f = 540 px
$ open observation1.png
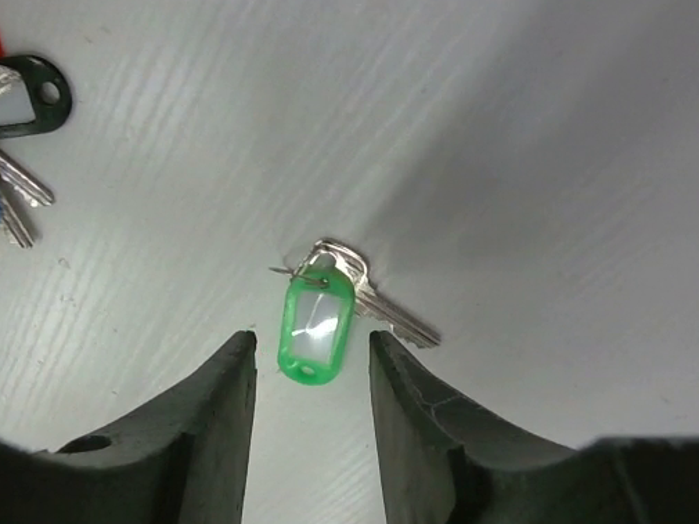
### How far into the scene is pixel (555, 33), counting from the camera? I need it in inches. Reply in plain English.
I'd estimate 5.3 inches.

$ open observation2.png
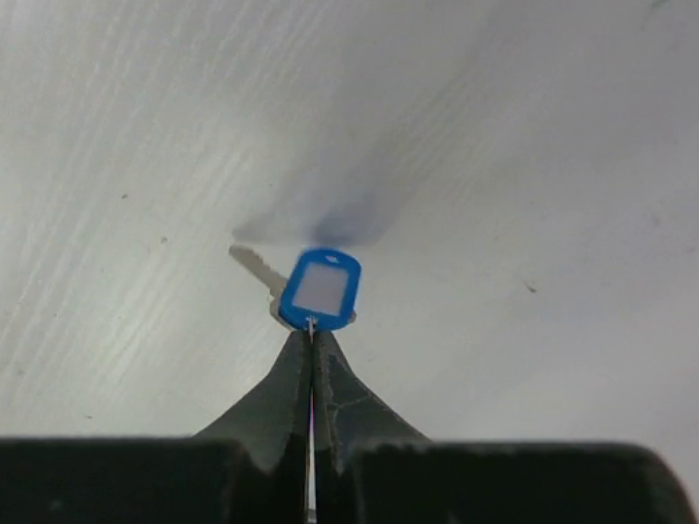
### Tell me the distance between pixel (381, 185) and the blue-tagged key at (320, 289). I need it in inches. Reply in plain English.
Around 1.6 inches, point to point.

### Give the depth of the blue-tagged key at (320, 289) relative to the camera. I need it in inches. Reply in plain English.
6.8 inches.

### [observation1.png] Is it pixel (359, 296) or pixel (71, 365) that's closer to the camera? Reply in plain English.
Pixel (359, 296), by the look of it.

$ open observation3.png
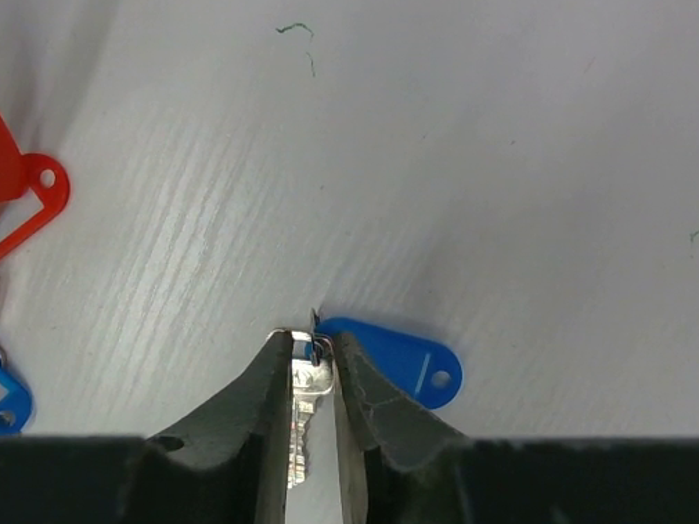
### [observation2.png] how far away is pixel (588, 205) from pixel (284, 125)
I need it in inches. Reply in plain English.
About 4.5 inches apart.

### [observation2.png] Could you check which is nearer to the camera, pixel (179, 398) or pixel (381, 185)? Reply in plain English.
I'd say pixel (381, 185).

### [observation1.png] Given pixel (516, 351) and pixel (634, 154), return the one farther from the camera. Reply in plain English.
It would be pixel (516, 351).

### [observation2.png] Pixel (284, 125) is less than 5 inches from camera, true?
no

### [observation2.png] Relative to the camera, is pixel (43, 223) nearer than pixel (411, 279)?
yes

